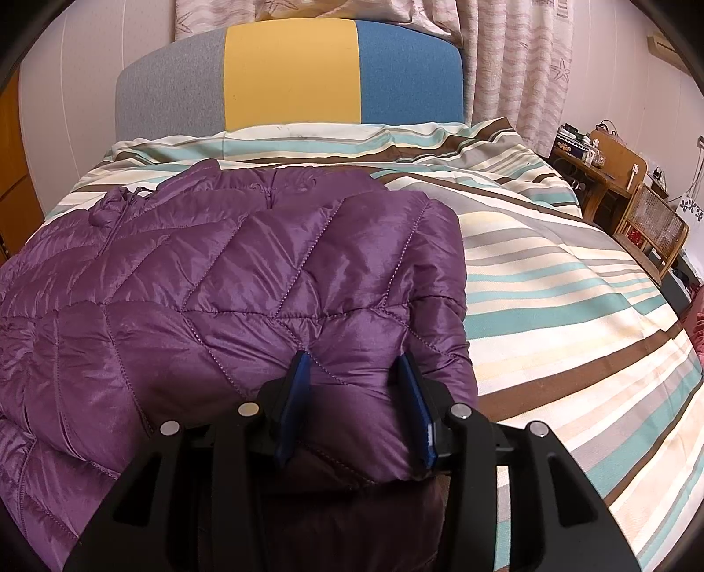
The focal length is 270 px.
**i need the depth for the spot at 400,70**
59.8 centimetres.

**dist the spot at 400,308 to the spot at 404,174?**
16.0 centimetres.

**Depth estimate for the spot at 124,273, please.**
12.6 centimetres.

